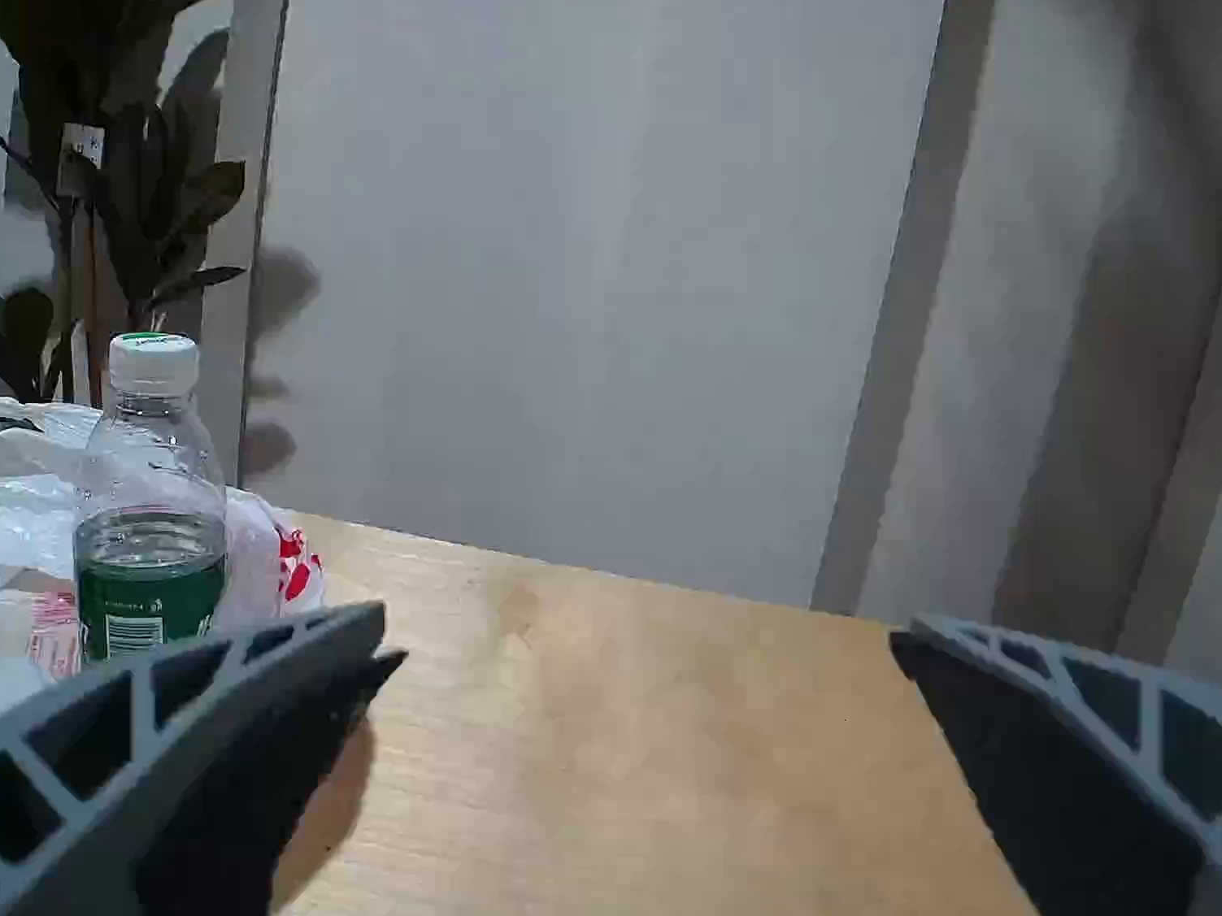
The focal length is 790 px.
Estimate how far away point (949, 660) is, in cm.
9.4
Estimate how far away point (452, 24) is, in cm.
158.8
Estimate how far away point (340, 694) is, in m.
0.095
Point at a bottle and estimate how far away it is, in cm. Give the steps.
Location: (146, 550)
Opposite edges: (79, 497), (224, 497)
Size in pixels = 224 − 79 = 145 px
Actual size ≈ 5.6 cm
Depth = focal length × actual size / size in pixels = 790 × 5.6 / 145 = 30.5 cm
